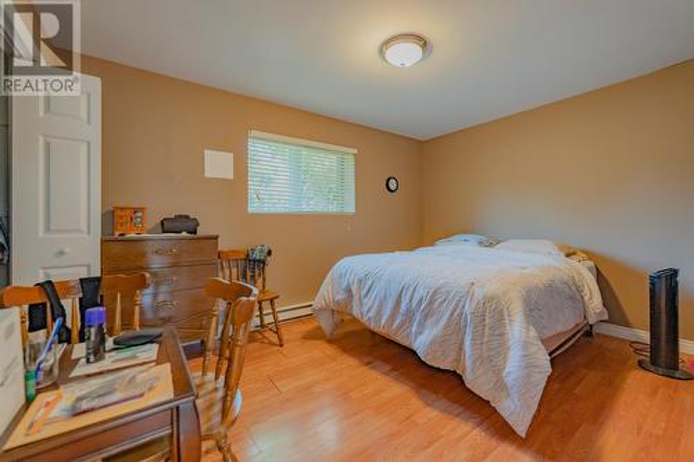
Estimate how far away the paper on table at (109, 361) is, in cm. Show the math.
Opposite edges: (72, 369), (158, 351)
Physical size ≈ 28.3 cm
Size in pixels = √((158 - 72)² + (369 - 351)²) = 88 px
Focal length ≈ 300 px
Depth = focal length × physical size / size in pixels = 300 × 28.3 / 88 = 96.5 cm
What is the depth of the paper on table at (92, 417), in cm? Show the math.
Opposite edges: (3, 446), (173, 393)
Physical size ≈ 41.5 cm
Size in pixels = √((173 - 3)² + (446 - 393)²) = 178 px
Depth = focal length × physical size / size in pixels = 300 × 41.5 / 178 = 69.9 cm
